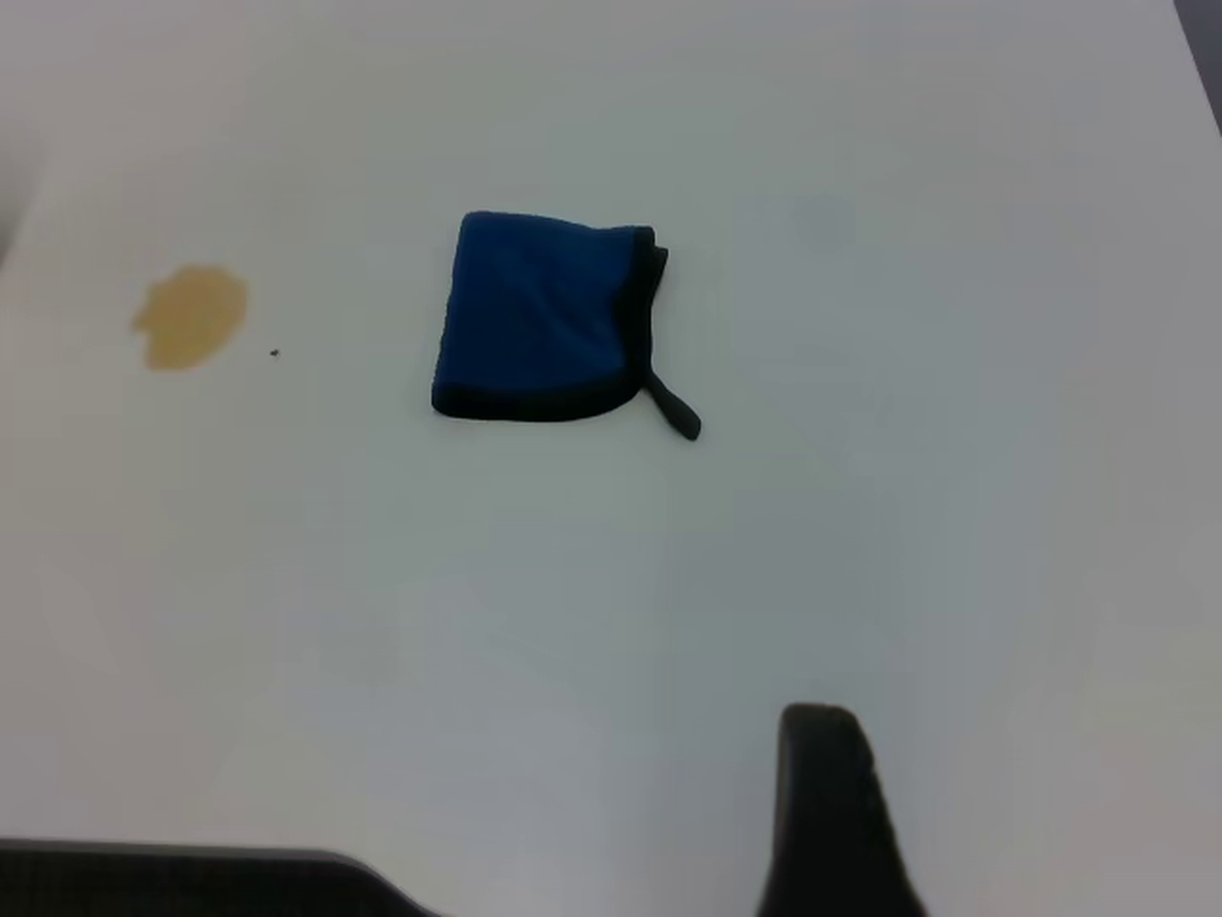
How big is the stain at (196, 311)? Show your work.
Physical size ≈ 5.7 cm
Endpoints: (148, 341), (244, 283)
Size in pixels = √((244 − 148)² + (341 − 283)²) = 112 px
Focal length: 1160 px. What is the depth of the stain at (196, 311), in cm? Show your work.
Distance from the camera = focal length × physical size / size in pixels = 1160 × 5.7 / 112 = 59.0 cm
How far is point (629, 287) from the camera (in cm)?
59.7
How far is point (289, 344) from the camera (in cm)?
59.1
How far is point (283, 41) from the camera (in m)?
0.716
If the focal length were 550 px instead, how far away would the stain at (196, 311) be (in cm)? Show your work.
Distance from the camera = focal length × physical size / size in pixels = 550 × 5.7 / 112 = 28.0 cm
